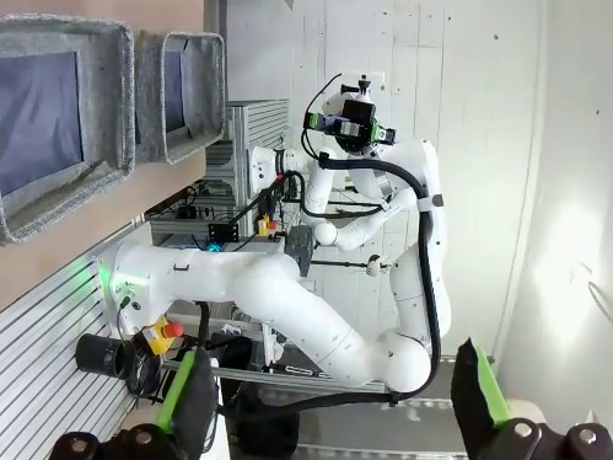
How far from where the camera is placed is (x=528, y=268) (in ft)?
11.061

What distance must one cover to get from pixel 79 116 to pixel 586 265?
2.762m

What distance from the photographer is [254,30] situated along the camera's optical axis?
3.423m

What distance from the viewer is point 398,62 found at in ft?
10.859

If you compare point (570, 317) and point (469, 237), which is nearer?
point (570, 317)

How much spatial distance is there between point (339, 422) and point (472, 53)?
317.3 centimetres

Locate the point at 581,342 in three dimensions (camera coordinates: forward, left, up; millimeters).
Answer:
(2337, -1702, -685)

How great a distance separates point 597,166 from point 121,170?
263.1cm

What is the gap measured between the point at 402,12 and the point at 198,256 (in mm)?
3009

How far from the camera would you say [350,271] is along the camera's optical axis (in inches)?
154.02

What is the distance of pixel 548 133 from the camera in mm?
3021

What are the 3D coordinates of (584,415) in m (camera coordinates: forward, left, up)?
(2.169, -1.682, -1.107)

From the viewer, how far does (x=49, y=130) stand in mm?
500

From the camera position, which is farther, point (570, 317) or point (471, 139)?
point (471, 139)

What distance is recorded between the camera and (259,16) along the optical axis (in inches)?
133.01

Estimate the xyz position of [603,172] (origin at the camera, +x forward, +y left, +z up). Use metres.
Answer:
(2.194, -1.734, 0.345)

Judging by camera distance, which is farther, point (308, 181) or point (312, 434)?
point (312, 434)

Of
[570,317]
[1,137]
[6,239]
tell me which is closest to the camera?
[6,239]

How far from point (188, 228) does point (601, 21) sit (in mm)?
2653

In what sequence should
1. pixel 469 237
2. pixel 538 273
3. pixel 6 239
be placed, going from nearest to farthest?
1. pixel 6 239
2. pixel 538 273
3. pixel 469 237

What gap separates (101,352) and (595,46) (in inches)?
115.59

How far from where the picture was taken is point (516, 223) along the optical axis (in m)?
3.471

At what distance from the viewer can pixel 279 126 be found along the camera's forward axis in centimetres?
266.0
